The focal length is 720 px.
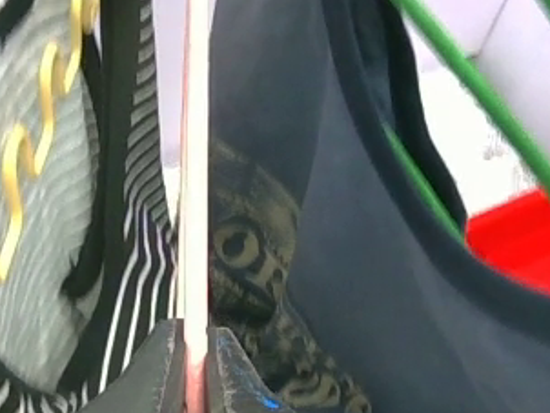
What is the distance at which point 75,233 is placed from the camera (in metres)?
0.35

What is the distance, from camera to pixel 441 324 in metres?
0.28

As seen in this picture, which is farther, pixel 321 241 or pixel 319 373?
pixel 319 373

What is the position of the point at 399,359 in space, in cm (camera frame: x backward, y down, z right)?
(-32.9, 7.0, 5.6)

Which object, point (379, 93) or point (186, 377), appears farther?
point (379, 93)

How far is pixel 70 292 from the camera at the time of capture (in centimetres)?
35.1

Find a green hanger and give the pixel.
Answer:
(545, 11)

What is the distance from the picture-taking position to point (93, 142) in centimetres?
35.2

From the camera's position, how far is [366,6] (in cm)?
30.2

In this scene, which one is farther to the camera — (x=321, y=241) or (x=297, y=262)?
(x=297, y=262)

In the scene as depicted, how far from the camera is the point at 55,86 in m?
0.28

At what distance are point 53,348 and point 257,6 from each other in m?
0.18

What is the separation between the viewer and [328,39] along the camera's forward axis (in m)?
0.31

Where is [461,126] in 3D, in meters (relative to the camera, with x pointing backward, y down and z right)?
(-0.857, -0.091, 0.213)

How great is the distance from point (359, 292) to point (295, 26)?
12.2 cm

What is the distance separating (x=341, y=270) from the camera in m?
0.34

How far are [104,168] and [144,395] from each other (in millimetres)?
267

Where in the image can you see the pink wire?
(195, 139)

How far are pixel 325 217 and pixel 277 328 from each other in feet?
0.37
